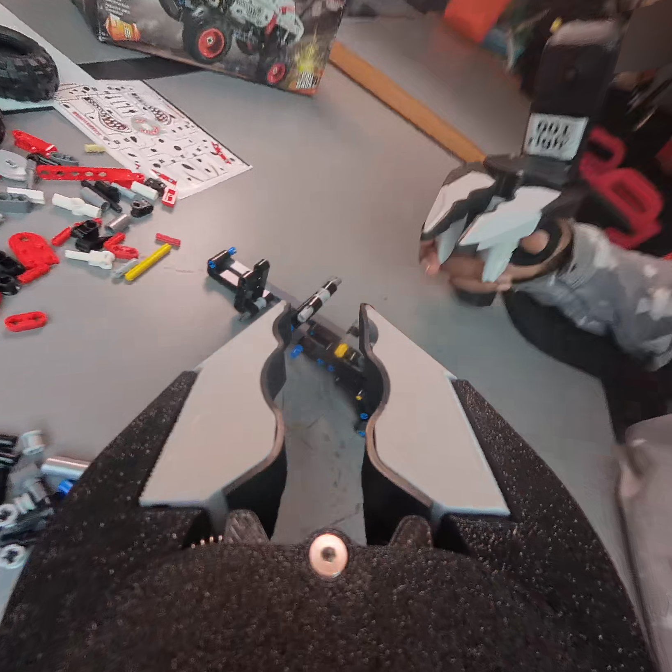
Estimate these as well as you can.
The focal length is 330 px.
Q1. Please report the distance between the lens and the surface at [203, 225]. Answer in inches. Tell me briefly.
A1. The camera is separated from the surface at [203, 225] by 9.9 in.

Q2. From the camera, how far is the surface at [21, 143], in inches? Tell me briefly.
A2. From the viewpoint of this photo, the surface at [21, 143] is 8.3 in away.

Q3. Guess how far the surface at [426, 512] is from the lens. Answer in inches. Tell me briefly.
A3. In camera coordinates, the surface at [426, 512] has a depth of 2.5 in.

